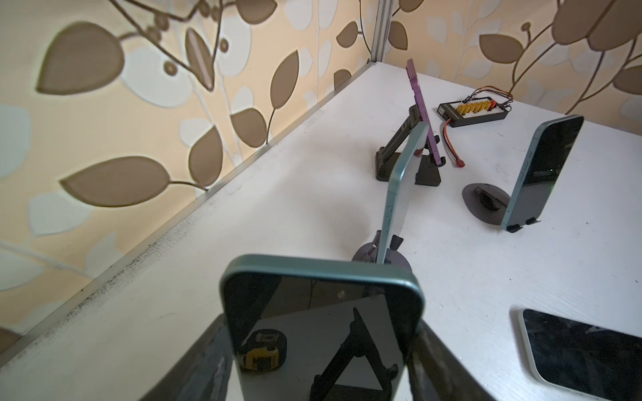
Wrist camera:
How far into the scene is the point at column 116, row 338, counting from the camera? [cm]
about 26.7 cm
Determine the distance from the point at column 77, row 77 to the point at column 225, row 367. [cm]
about 31.4 cm
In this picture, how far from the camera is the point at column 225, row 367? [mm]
about 85 mm
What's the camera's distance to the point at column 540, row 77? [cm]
about 57.6 cm
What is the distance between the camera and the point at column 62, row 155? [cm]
about 24.5 cm
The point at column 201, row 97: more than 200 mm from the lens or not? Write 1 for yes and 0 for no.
1
